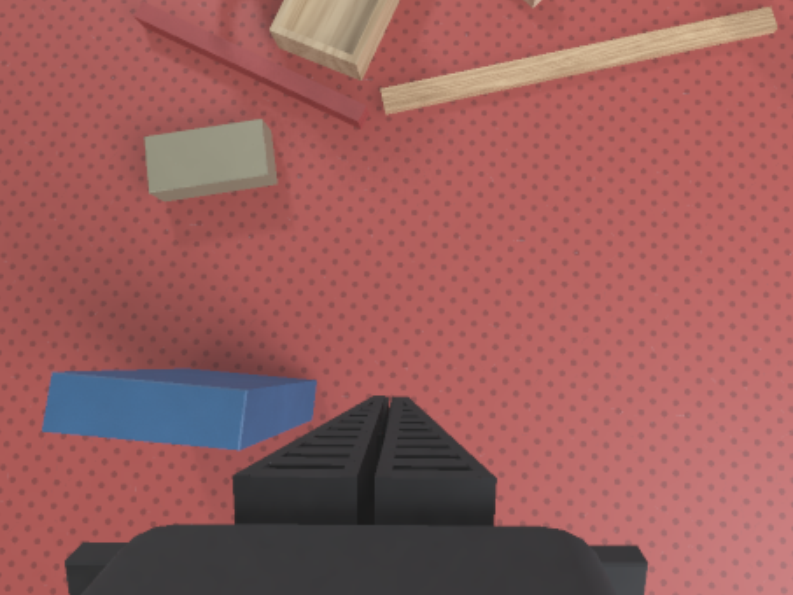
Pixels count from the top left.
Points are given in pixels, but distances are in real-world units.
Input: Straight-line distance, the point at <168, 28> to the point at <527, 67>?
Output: 25.7 cm
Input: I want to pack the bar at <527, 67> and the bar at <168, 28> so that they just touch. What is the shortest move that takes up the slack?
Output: 1.1 cm
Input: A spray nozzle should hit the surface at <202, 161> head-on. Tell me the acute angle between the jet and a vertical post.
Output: 0°
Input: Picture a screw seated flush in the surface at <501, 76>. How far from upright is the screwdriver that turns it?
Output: 1°
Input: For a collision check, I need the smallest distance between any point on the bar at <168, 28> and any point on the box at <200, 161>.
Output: 2.9 cm
